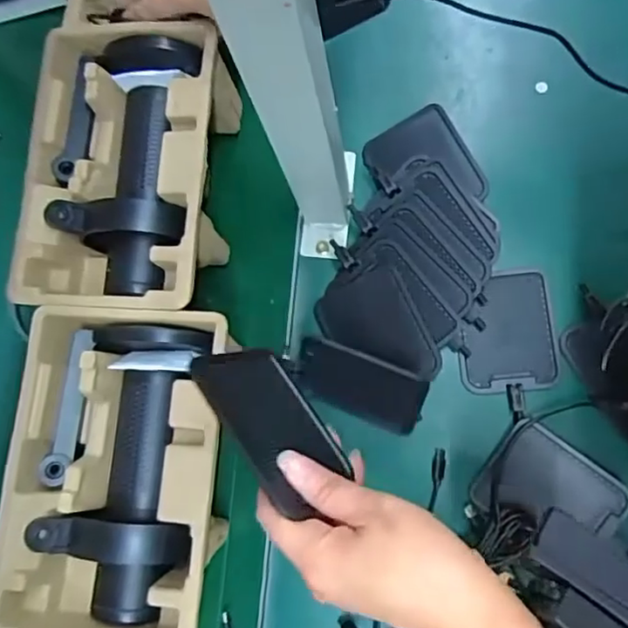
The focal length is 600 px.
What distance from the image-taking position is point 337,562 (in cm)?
27.4

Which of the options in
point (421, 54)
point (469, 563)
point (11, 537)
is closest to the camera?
point (469, 563)

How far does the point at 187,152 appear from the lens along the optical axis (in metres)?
0.440

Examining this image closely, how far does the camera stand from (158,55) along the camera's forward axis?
18.22 inches

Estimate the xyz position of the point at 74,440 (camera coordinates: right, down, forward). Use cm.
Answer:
(-17.2, 9.0, 44.1)

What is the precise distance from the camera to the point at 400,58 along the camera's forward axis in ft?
1.807

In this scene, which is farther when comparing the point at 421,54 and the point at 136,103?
the point at 421,54

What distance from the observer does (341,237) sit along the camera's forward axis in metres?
0.524

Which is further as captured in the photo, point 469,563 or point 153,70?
point 153,70

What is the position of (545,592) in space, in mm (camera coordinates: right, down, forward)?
(97, 116, 253)

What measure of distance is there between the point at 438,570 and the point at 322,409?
0.240m

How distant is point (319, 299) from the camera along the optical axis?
1.684ft

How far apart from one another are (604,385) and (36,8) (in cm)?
64.0

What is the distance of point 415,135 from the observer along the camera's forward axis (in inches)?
20.23

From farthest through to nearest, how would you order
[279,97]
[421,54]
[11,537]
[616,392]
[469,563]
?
[421,54]
[616,392]
[11,537]
[279,97]
[469,563]

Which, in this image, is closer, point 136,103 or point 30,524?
point 30,524

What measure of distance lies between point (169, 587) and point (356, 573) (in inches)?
6.98

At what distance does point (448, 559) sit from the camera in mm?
268

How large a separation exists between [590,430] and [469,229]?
0.181 meters

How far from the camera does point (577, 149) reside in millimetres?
529

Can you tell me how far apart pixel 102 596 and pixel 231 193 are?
34.2 centimetres

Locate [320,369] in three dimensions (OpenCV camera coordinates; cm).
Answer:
(0.5, 4.2, 45.9)

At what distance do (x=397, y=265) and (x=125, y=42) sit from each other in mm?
279
